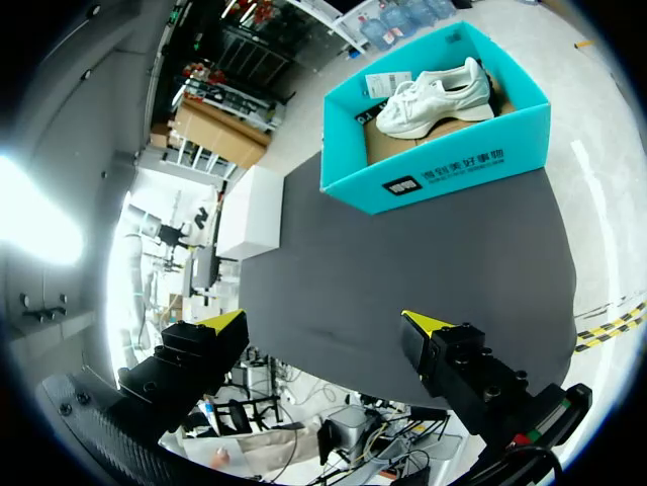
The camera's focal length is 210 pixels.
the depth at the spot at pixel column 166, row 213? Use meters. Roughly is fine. About 3.8m from the camera.
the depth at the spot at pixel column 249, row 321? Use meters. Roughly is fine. About 0.9m from the camera.
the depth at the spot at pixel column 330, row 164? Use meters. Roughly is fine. About 0.4m from the camera.
